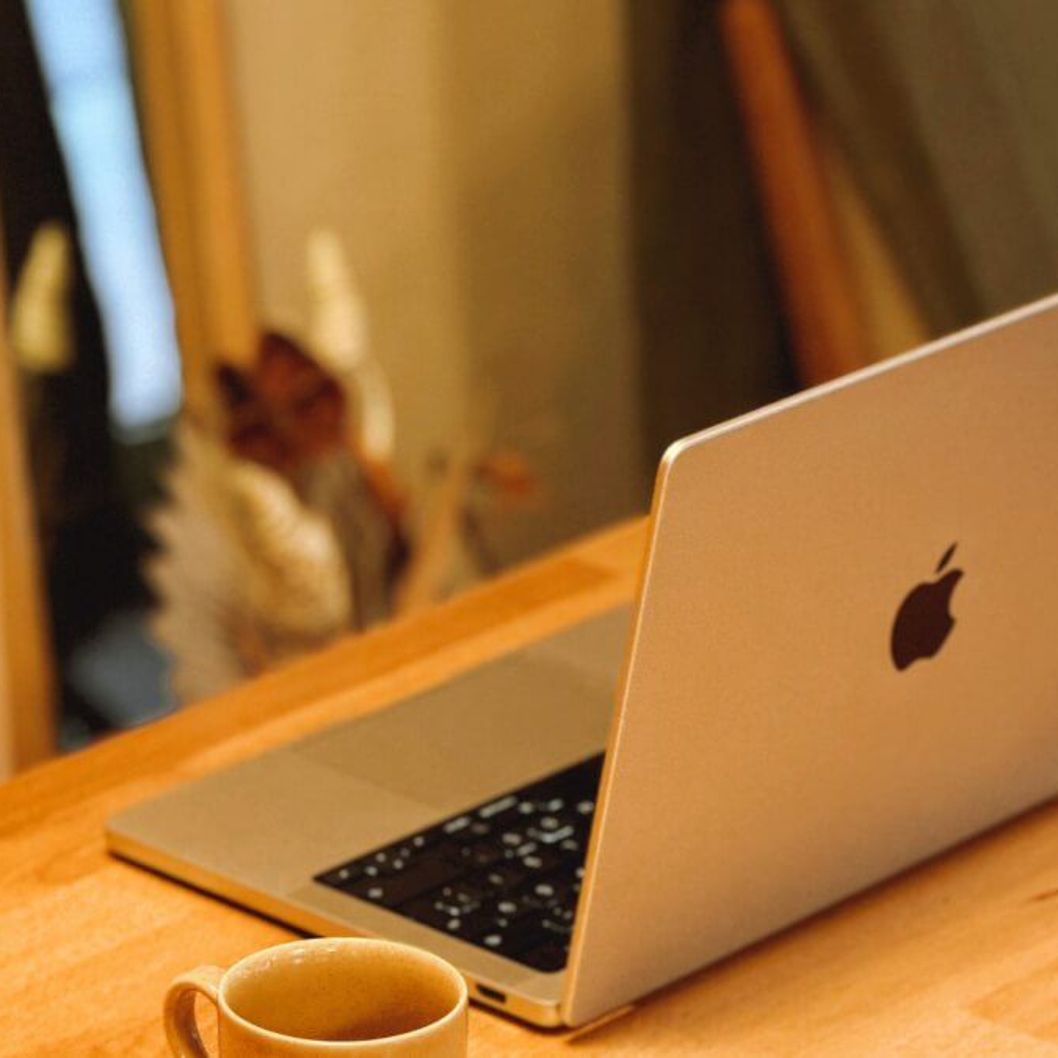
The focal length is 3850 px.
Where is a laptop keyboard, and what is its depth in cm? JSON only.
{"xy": [492, 869], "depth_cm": 135.2}
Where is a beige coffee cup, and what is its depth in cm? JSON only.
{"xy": [326, 1002], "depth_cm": 115.8}
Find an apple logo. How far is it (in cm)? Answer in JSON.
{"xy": [925, 616], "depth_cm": 130.6}
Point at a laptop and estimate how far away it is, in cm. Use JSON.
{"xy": [775, 666], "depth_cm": 124.9}
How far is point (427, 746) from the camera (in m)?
1.457
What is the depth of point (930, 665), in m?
1.320
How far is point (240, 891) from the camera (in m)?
1.356
